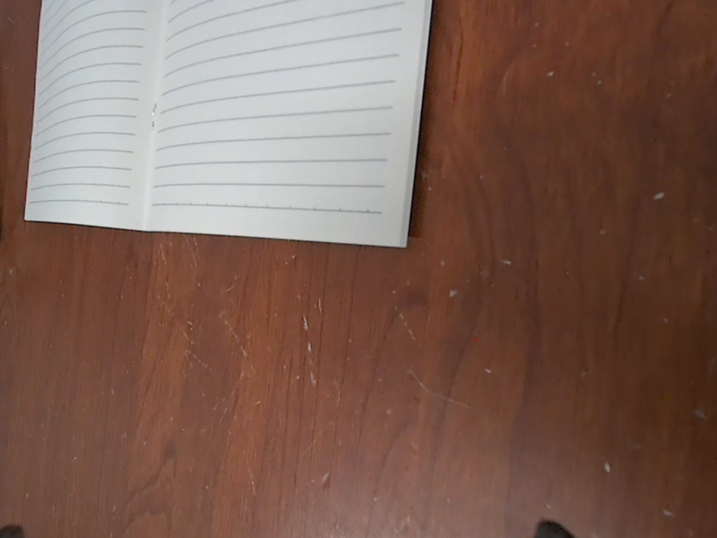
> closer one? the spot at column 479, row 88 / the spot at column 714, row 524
The spot at column 714, row 524
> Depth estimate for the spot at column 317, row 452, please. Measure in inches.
7.0 in
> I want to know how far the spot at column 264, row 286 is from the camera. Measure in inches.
7.7 in
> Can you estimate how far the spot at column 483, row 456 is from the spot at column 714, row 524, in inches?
2.0 in
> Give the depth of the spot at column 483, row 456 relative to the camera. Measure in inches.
5.9 in
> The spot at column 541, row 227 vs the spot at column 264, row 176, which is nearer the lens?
The spot at column 541, row 227
